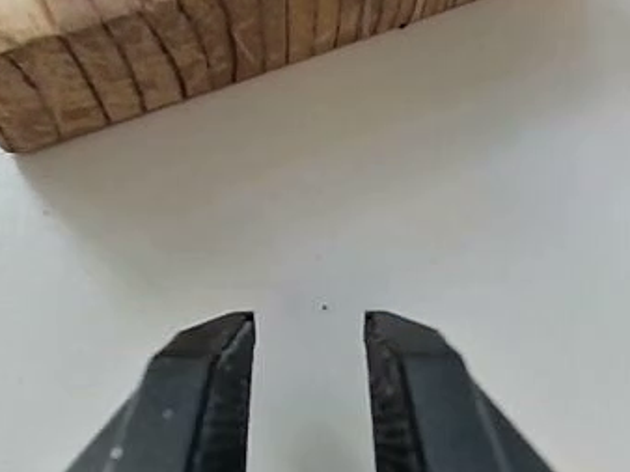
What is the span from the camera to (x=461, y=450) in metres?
0.060

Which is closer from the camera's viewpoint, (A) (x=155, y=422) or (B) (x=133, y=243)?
(A) (x=155, y=422)

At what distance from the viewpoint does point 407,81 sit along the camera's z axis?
154 millimetres

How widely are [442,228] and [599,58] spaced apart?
7.5cm

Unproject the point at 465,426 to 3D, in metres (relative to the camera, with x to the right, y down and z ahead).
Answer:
(0.017, 0.022, 0.062)

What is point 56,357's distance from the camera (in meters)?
0.112

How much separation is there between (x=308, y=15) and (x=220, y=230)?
0.058 metres

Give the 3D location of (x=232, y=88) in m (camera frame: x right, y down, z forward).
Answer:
(-0.021, -0.037, 0.150)

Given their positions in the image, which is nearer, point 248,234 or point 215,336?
point 215,336

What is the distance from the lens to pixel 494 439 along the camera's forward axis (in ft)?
0.202

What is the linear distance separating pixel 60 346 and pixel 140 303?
17mm

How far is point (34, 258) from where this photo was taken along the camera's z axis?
12.3cm

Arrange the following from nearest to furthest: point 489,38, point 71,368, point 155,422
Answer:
point 155,422
point 71,368
point 489,38

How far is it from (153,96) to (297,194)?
42 mm

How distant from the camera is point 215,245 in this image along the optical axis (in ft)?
0.415

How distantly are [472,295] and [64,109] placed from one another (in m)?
0.100

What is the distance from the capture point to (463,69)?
0.517 feet

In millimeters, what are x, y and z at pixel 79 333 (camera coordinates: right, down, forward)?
(-48, 20, 115)

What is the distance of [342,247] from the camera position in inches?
5.03

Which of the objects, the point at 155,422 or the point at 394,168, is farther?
the point at 394,168

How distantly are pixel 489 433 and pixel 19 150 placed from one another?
120 millimetres

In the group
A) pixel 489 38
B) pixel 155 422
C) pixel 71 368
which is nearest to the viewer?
pixel 155 422

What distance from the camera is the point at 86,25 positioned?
0.120 m
